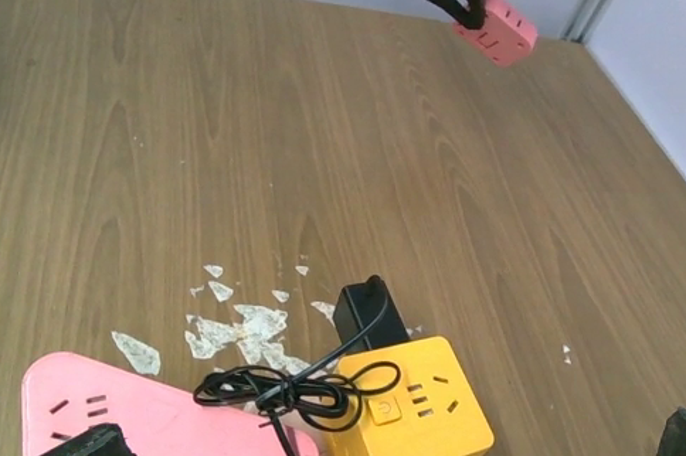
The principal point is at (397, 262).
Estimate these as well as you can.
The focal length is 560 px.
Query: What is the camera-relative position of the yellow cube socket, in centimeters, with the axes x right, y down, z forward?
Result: (0.9, 7.4, 23.9)
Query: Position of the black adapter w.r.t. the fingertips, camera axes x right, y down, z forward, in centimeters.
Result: (-1.9, -1.3, 19.9)
